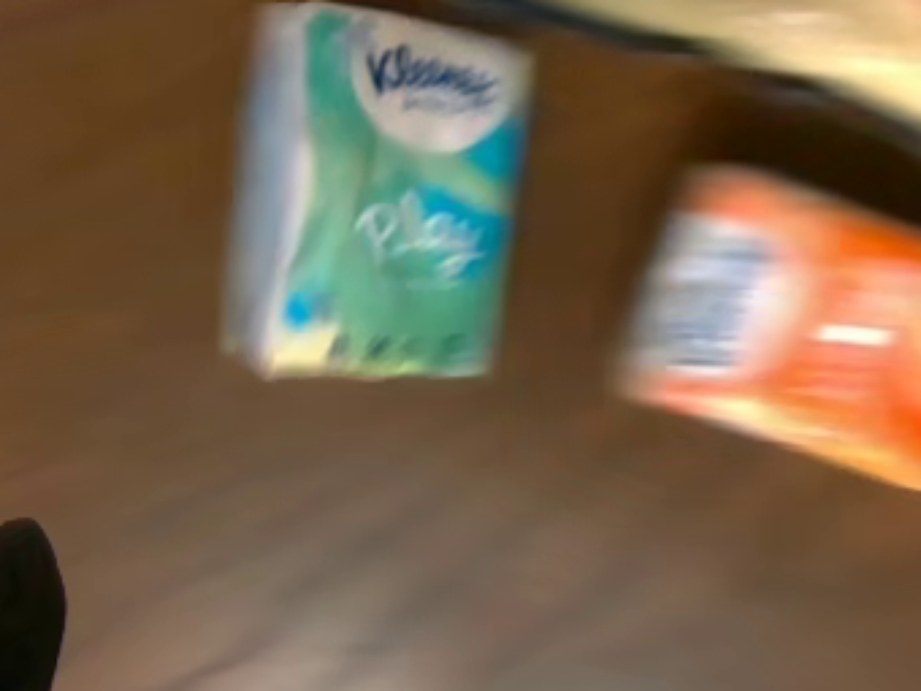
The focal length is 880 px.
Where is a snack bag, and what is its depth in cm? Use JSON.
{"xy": [838, 337], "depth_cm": 18.8}
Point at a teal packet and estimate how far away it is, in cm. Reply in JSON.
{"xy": [388, 109], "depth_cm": 18.1}
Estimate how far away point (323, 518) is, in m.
0.22
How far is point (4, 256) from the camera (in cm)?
22.2
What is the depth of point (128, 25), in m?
0.22
